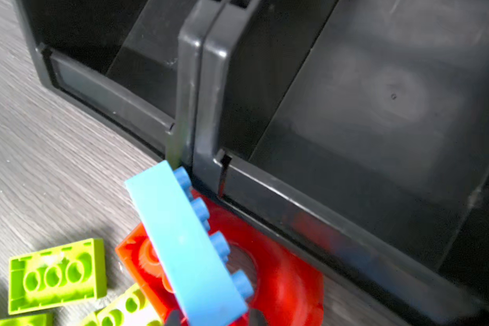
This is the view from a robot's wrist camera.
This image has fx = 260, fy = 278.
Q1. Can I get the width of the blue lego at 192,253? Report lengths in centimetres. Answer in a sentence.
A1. A gripper closing on the blue lego at 192,253 needs an opening of about 2.5 centimetres.

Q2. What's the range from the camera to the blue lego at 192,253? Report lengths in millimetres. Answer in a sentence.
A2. The distance between the lens and the blue lego at 192,253 is 96 millimetres.

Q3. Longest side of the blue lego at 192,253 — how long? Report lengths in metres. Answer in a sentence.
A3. Measured along its longest side, the blue lego at 192,253 is about 0.062 metres.

